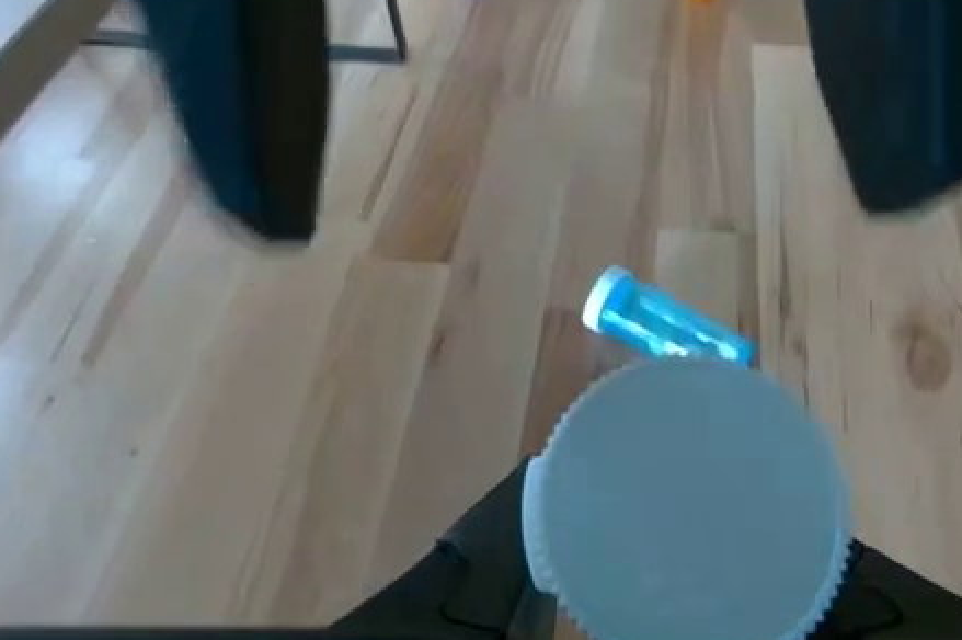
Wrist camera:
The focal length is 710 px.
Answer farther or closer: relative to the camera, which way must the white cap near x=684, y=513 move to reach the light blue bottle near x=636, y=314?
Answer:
Farther
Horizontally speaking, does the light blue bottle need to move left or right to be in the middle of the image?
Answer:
Left
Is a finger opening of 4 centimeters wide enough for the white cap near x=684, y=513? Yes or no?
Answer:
Yes
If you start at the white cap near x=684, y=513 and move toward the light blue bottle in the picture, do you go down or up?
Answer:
Up
